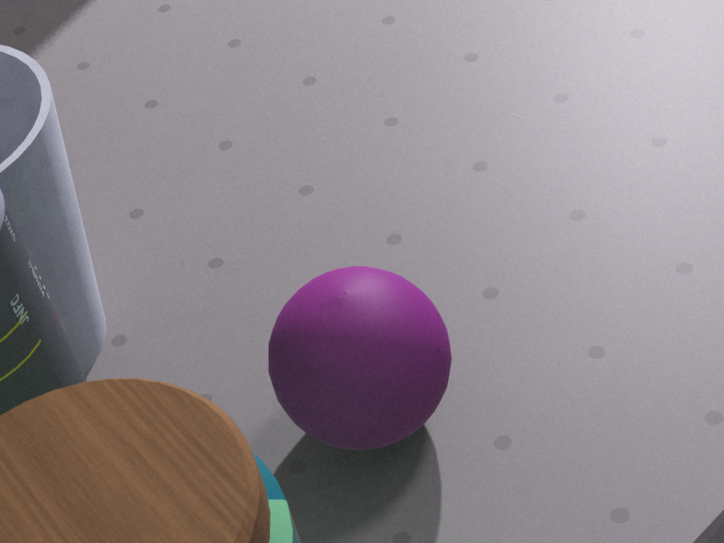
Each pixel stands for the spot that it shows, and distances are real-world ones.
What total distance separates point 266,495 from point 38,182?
0.186 metres

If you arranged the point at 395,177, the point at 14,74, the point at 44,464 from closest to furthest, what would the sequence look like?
the point at 44,464, the point at 14,74, the point at 395,177

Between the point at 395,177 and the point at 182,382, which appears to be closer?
the point at 182,382

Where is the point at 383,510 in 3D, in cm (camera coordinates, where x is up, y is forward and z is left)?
(-7.3, 51.0, -0.7)

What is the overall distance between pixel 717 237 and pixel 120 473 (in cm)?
27.5

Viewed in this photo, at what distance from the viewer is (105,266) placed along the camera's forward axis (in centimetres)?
61.1

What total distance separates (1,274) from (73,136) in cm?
24.0

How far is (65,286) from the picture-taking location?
1.786ft

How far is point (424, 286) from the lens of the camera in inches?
22.60

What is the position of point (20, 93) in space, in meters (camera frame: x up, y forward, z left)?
(0.058, 0.546, 0.111)

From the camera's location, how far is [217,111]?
0.664m

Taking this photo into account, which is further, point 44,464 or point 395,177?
point 395,177

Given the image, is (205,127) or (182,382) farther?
(205,127)

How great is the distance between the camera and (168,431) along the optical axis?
1.194 ft

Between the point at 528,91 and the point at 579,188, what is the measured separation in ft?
0.196

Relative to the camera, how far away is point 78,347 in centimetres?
56.5

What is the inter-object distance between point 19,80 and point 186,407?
0.209 m

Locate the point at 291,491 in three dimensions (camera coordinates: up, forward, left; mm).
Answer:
(-69, 521, 22)

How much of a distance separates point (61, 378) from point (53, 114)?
93mm

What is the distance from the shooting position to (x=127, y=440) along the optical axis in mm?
364

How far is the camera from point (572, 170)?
602 mm

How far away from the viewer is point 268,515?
0.357 meters

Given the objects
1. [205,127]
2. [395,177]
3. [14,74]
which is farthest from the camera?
[205,127]
